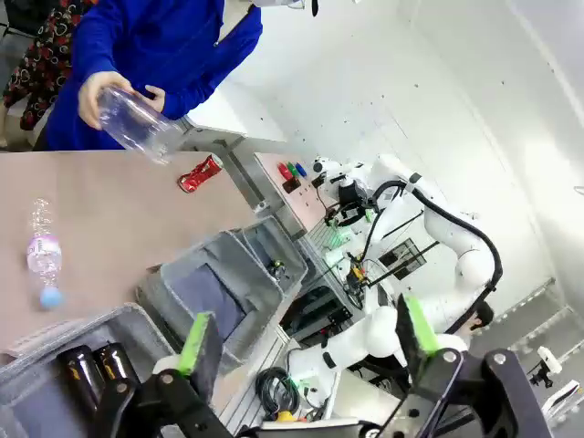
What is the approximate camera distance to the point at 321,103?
3237 mm

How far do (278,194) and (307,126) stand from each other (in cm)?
158.4

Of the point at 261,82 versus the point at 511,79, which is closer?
the point at 511,79

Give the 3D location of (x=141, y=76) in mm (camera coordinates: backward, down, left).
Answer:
(-648, -337, 343)

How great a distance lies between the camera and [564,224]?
81.53 inches

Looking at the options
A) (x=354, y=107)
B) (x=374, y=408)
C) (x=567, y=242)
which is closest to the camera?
(x=374, y=408)

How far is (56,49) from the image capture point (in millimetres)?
929

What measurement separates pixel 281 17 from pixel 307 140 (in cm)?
142.5

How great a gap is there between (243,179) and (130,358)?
10.696 ft

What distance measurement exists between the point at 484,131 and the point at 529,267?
1.467m

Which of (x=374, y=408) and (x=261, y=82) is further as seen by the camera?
(x=261, y=82)

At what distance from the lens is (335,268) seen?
2.054 meters

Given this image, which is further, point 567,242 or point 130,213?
point 567,242

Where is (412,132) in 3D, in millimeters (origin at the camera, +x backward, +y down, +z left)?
(-2988, -888, -1169)

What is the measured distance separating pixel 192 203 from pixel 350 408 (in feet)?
2.855

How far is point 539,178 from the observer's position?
2178 millimetres

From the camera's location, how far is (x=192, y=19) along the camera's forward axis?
595mm

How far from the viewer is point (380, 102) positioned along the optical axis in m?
3.038

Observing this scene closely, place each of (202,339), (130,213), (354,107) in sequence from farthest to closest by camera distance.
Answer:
(354,107), (130,213), (202,339)

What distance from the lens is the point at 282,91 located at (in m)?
3.339

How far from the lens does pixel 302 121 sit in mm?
3342

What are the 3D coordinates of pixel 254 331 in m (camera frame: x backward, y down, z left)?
(-0.688, 0.233, 0.083)

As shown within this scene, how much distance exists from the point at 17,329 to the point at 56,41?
3.867 feet
